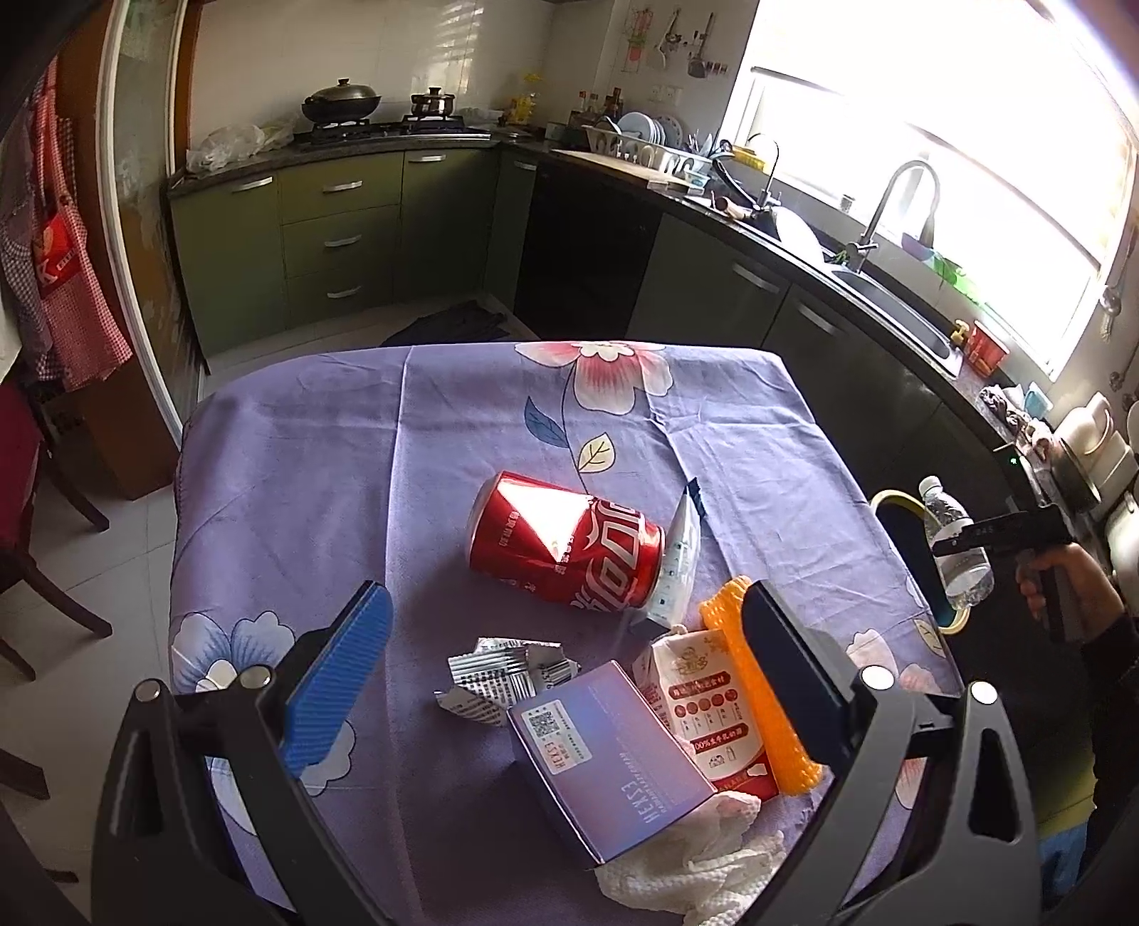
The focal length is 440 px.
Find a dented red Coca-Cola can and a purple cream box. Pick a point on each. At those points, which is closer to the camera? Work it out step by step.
Dented red Coca-Cola can: at (571, 548), depth: about 23.6 cm
Purple cream box: at (611, 776), depth: about 13.4 cm
Comparison: 13.4 < 23.6
Closer: purple cream box
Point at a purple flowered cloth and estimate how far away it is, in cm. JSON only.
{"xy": [326, 474], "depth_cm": 29.3}
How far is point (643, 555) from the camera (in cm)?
23.9
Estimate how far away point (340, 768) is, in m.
0.171
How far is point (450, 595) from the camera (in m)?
0.259
